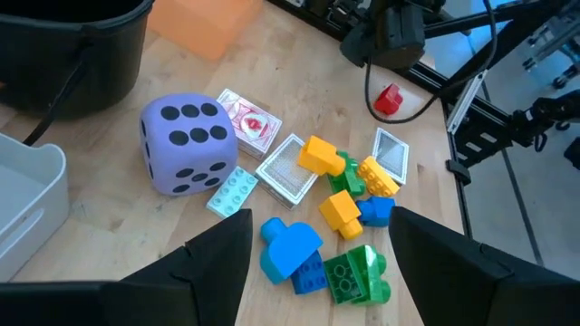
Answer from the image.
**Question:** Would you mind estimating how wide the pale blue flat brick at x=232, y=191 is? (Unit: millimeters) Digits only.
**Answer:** 31

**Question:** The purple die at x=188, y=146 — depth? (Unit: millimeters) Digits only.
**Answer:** 264

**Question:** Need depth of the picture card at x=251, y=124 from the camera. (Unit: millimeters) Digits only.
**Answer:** 388

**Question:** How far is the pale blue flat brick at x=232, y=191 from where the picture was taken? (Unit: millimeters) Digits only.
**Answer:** 338

